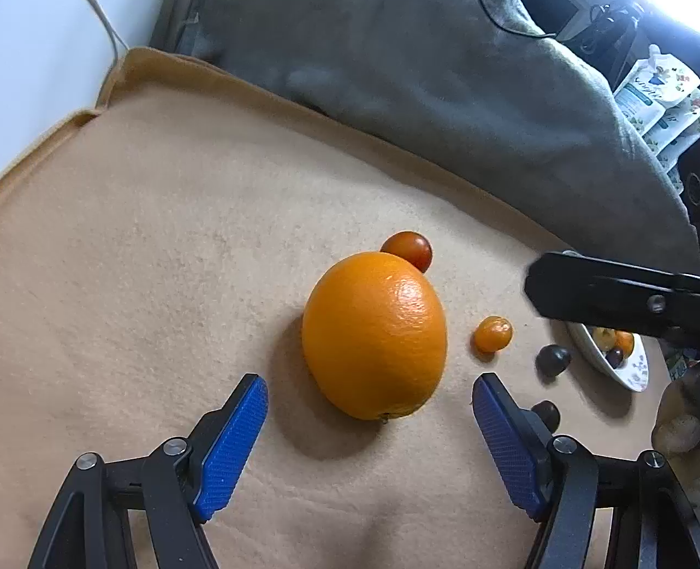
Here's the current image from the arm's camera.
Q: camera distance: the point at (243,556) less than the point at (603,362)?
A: Yes.
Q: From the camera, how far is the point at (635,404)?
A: ~10.2 inches.
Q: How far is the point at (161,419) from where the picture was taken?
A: ~4.2 inches.
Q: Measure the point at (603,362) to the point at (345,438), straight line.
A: ~9.3 inches.
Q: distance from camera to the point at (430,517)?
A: ~4.9 inches.
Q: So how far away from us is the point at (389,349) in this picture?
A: ~4.6 inches.
